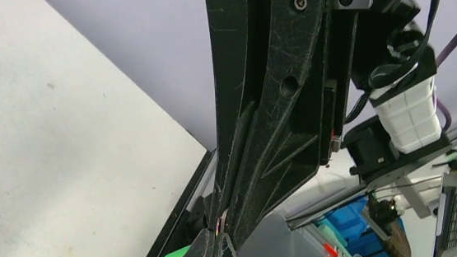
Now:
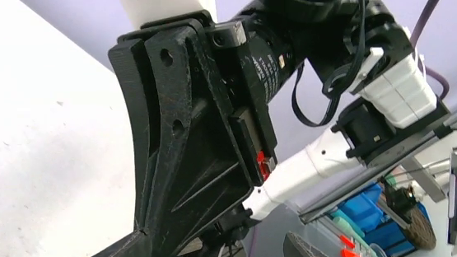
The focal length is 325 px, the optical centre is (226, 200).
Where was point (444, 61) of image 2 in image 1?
[443, 81]
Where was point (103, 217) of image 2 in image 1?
[89, 209]
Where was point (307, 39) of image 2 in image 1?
moved
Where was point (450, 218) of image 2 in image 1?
[436, 236]
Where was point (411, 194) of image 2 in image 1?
[393, 207]
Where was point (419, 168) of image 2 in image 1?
[408, 184]
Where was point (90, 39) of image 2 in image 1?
[87, 22]
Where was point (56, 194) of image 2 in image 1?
[41, 182]
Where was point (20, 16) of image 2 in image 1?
out of view
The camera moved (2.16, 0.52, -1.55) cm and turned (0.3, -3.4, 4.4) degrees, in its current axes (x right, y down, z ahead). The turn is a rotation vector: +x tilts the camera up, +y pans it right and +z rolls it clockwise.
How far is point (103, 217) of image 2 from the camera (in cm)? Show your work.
Same point in image 1: (89, 209)
Lens distortion: small
With the camera's turn undone = (89, 209) rotated by (-0.3, 3.4, -4.4) degrees = (112, 220)
Shift in x = 112 - 103 = 9 px, too small to triangulate
Depth ≈ 55.5 cm
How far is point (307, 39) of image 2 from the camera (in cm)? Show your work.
Same point in image 1: it moved, so can't triangulate
Depth ≈ 22.2 cm
